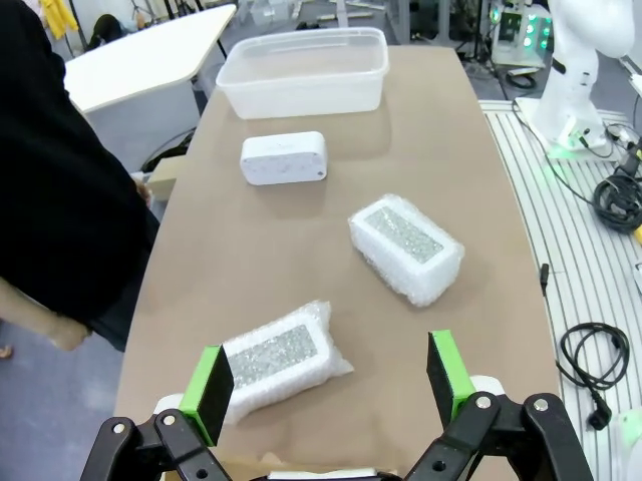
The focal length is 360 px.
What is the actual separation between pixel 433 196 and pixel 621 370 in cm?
46.4

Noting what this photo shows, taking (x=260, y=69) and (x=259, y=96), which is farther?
(x=260, y=69)

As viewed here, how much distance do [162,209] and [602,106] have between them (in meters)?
2.813

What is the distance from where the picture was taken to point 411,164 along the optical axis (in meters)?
0.595

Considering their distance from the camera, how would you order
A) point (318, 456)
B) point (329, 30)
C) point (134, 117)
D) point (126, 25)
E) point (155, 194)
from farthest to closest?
point (126, 25), point (134, 117), point (155, 194), point (329, 30), point (318, 456)

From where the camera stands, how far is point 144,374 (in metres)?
0.448

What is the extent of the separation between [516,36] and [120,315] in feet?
9.485

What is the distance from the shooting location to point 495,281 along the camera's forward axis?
465 mm

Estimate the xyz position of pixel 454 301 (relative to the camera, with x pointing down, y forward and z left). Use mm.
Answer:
(73, 458, -173)

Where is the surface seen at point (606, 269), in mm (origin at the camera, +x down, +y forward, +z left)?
(46, 580, -569)

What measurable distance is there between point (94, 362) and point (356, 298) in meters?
1.570

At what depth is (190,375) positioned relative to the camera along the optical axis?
1.454 ft

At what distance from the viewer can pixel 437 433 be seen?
1.221 feet

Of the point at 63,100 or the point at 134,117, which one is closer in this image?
the point at 63,100

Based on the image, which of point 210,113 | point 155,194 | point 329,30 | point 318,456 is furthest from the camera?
point 155,194

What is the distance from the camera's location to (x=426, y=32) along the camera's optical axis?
218.6cm

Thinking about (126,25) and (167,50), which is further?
(126,25)

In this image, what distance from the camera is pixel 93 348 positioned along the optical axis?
1.483 meters

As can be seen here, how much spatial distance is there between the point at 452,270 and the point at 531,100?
2.386ft

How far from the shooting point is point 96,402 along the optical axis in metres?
1.335

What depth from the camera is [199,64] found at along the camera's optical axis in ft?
2.985

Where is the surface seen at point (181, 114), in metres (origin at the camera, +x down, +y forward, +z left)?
(-0.936, 2.347, 1.019)

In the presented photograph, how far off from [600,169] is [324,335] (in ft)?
2.645
